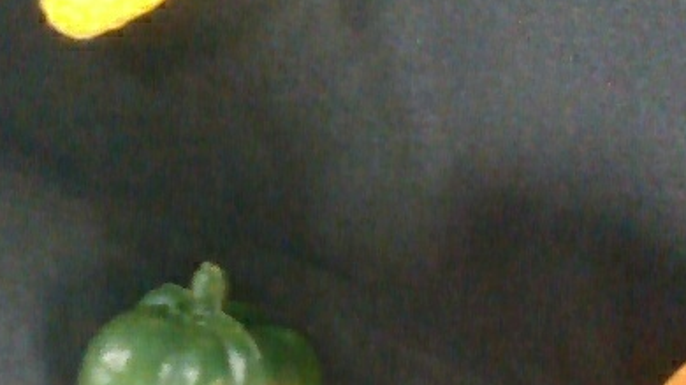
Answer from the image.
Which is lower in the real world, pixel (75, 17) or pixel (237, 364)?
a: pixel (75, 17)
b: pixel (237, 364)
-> a: pixel (75, 17)
